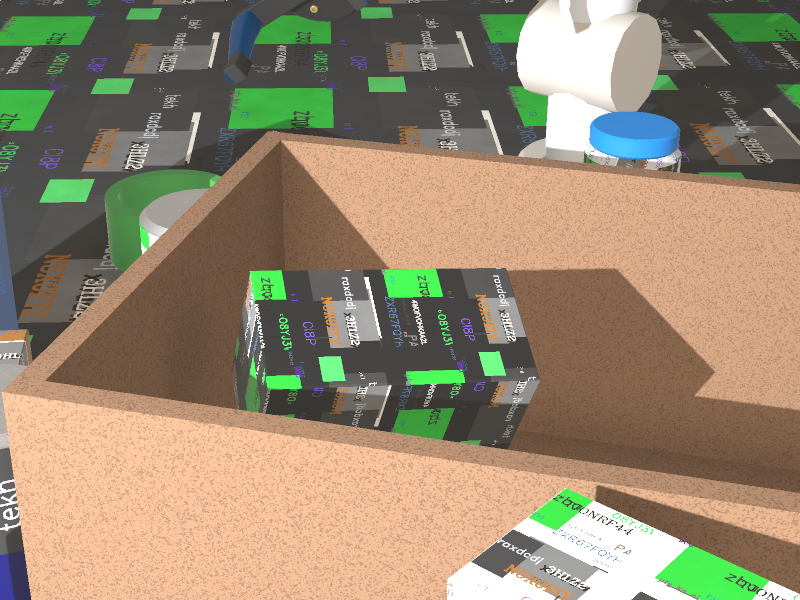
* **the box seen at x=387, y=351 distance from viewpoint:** 24 in.
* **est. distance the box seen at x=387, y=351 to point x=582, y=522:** 7 in.
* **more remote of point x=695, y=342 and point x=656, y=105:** Point x=656, y=105.
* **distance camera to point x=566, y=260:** 29 in.
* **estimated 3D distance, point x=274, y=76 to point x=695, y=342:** 30 in.
